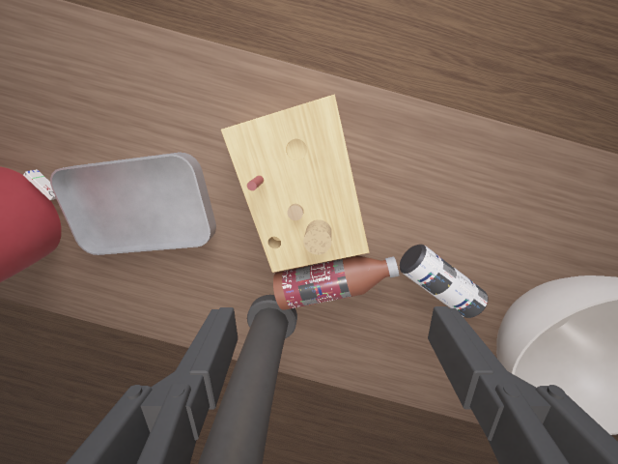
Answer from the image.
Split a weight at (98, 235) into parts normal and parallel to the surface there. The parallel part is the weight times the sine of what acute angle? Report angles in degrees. 0°
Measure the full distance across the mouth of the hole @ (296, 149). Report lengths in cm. 2.6 cm
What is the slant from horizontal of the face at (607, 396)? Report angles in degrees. 73°
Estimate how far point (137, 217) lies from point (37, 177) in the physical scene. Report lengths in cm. 16.0 cm
